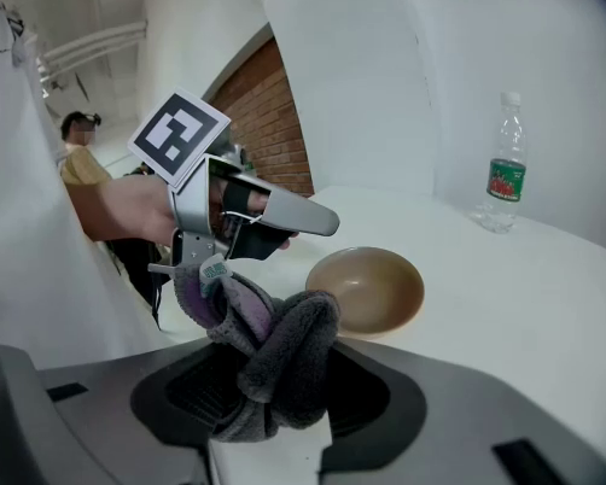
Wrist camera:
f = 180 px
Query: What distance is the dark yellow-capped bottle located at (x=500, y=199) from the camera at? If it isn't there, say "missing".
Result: missing
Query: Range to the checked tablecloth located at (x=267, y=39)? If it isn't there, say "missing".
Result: missing
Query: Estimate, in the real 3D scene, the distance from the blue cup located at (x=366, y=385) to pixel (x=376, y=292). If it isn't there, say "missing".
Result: missing
Query: What's the distance to the bowl located at (x=367, y=288) from the camera position? If it isn't there, say "missing".
Result: about 8.4 in
Query: Where in the image can you see the bunched cloth? If it isn't there, say "missing".
Result: (x=277, y=351)
Query: Distance of pixel (x=372, y=220) from the lens?
Result: about 14.4 in
